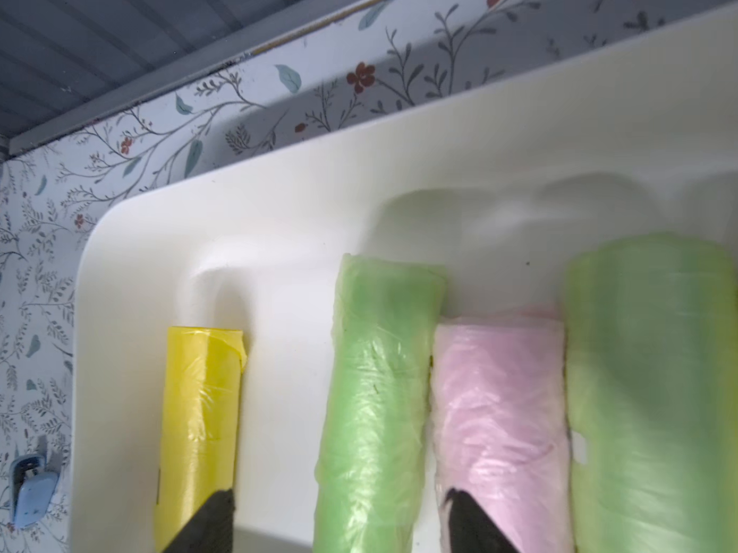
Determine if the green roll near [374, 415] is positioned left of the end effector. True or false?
false

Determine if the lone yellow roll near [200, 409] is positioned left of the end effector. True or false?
true

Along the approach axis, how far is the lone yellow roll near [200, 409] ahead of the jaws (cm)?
Approx. 10.1 cm.

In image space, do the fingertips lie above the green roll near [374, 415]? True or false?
False.

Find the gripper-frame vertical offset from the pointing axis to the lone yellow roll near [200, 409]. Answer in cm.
Move 5.6 cm down.

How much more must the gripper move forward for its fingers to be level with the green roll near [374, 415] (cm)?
5.2 cm along the approach axis.

